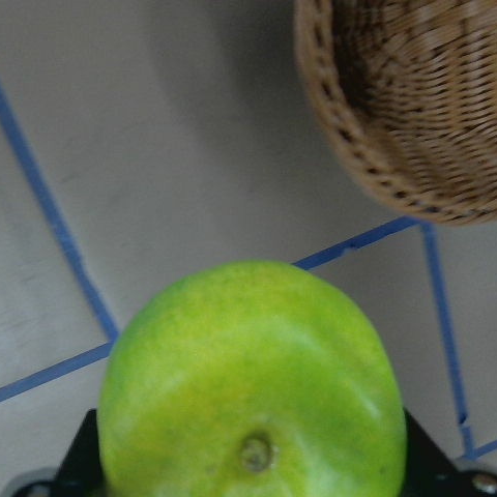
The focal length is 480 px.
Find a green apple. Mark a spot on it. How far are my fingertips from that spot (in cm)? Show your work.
Where the fingertips would meet: pixel (242, 421), depth ≈ 16.0 cm
Green apple: pixel (250, 383), depth ≈ 11.0 cm
Ahead = object depth − fingertip depth = 11.0 − 16.0 = -5.0 cm
Right of the fingertips ≈ -0.2 cm
Down from the fingertips ≈ -2.7 cm
Distance = √(ahead² + right² + down²) = √((-5.0)² + (-0.2)² + (-2.7)²) = 5.7 cm
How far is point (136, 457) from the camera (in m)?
0.110
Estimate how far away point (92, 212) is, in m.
0.308
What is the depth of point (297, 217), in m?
0.332
